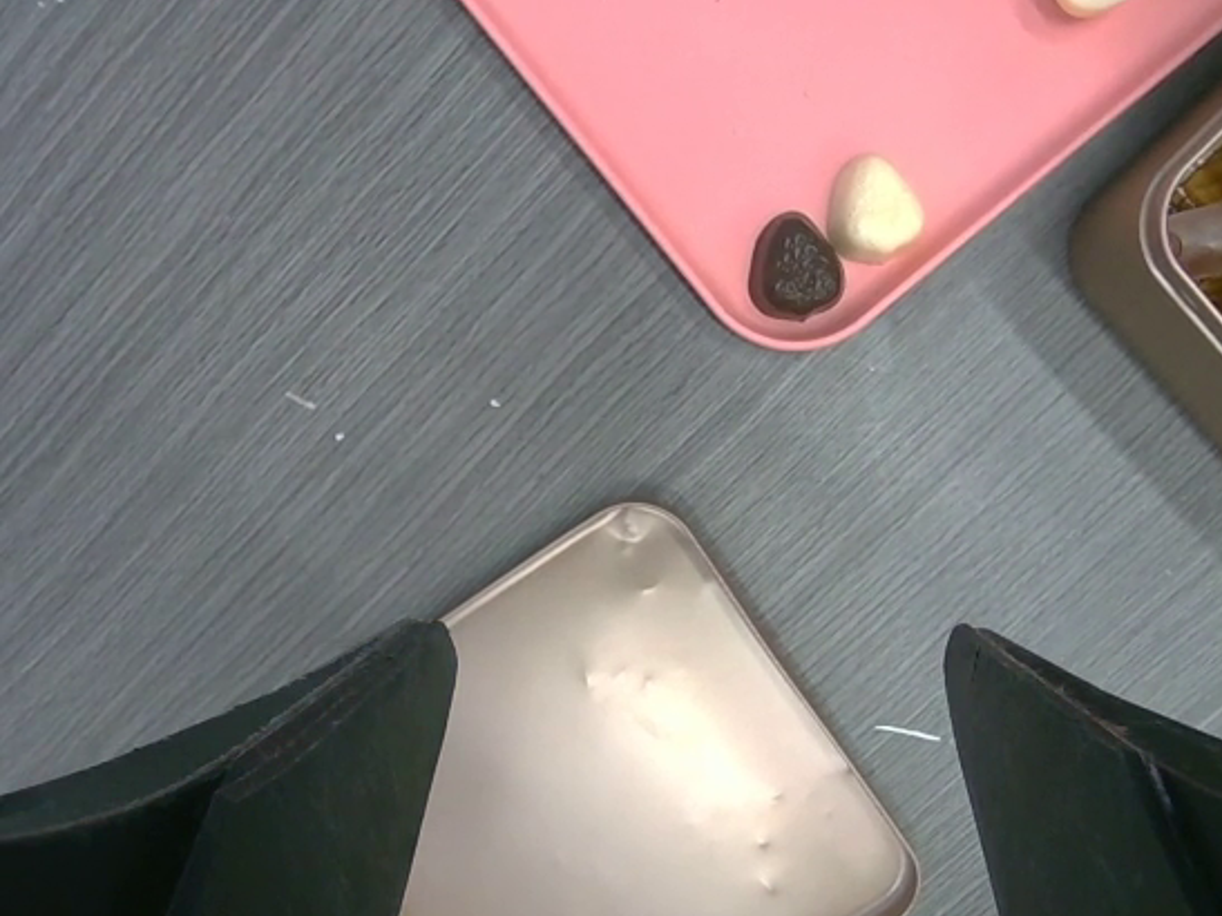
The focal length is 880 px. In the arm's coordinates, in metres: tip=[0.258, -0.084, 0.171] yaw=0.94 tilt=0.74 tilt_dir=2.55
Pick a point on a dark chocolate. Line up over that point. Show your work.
Dark chocolate: pixel (791, 264)
Going straight down, the gripper lands at: (719, 524)
Offset right in the image ≈ 0.023 m
Offset up in the image ≈ 0.084 m
Image right, in the arm's axes = (cos(yaw), sin(yaw)) = (cos(0.94), sin(0.94)) = (0.590, 0.808)
Image up, in the arm's axes = (-sin(yaw), cos(yaw)) = (-0.808, 0.590)
Move = offset right × image right + offset up × image up = 0.023 × (0.590, 0.808) + 0.084 × (-0.808, 0.590) = (-0.054, 0.068) m
Target = tip + move = (0.258, -0.084) + (-0.054, 0.068) = (0.204, -0.016) m
Distance to move = √((-0.054)² + 0.068²) = 0.087 m
Lined up already (within 0.02 m)? 0.087 ≥ 0.02, so no
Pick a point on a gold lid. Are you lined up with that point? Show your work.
Gold lid: pixel (648, 843)
Going straight down, the gripper lands at: (719, 524)
Offset right in the image ≈ -0.026 m
Offset up in the image ≈ -0.120 m
Image right, in the arm's axes = (cos(yaw), sin(yaw)) = (cos(0.94), sin(0.94)) = (0.590, 0.808)
Image up, in the arm's axes = (-sin(yaw), cos(yaw)) = (-0.808, 0.590)
Move = offset right × image right + offset up × image up = -0.026 × (0.590, 0.808) + (-0.120) × (-0.808, 0.590) = (0.082, -0.092) m
Target = tip + move = (0.258, -0.084) + (0.082, -0.092) = (0.340, -0.176) m
Distance to move = √(0.082² + (-0.092)²) = 0.123 m
Lined up (within 0.02 m)? 0.123 ≥ 0.02, so no
